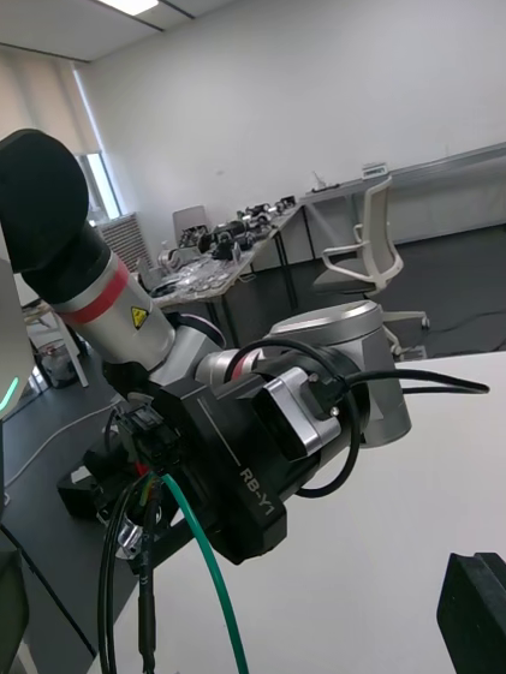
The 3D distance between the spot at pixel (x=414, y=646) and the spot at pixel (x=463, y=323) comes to 271 centimetres.
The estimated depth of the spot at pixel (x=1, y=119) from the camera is 400 centimetres.
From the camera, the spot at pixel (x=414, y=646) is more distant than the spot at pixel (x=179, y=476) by 23 centimetres.
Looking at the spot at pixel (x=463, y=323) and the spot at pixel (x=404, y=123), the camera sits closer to the spot at pixel (x=463, y=323).
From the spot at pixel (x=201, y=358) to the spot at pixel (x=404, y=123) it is 456 centimetres.
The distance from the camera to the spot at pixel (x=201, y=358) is 55 centimetres.
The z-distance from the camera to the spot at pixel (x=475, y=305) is 315 centimetres.
